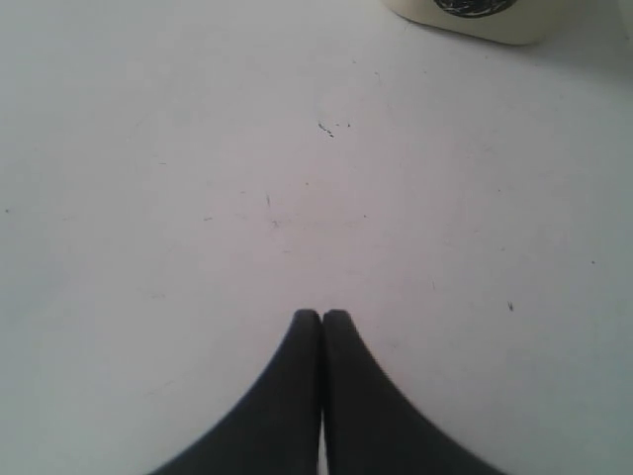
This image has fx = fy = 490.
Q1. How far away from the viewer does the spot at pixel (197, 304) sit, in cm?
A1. 22.6cm

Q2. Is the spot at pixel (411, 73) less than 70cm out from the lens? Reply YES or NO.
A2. YES

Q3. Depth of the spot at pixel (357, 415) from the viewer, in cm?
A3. 7.4cm

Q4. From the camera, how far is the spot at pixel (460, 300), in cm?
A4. 25.0cm

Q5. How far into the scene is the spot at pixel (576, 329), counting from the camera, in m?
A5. 0.252m

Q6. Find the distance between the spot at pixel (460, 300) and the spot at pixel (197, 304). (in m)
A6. 0.131m

